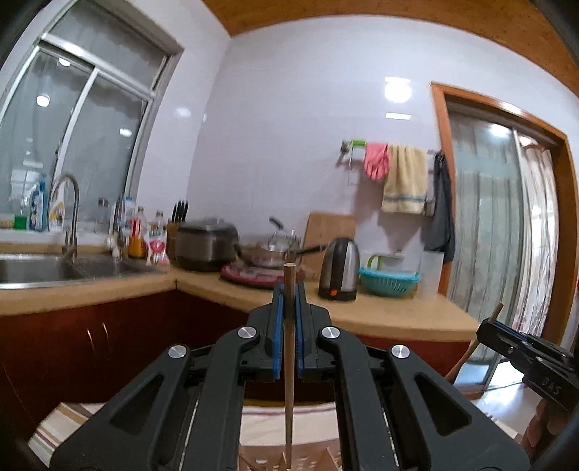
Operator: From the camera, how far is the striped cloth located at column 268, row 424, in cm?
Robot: 35.9
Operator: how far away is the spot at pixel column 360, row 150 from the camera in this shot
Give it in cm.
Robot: 110.9
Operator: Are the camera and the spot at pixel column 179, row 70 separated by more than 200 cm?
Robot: nope
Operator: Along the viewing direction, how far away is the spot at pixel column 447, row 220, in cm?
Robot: 88.7
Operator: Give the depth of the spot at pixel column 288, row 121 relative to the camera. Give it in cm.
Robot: 129.2
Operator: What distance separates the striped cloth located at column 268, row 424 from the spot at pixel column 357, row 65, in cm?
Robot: 184.0
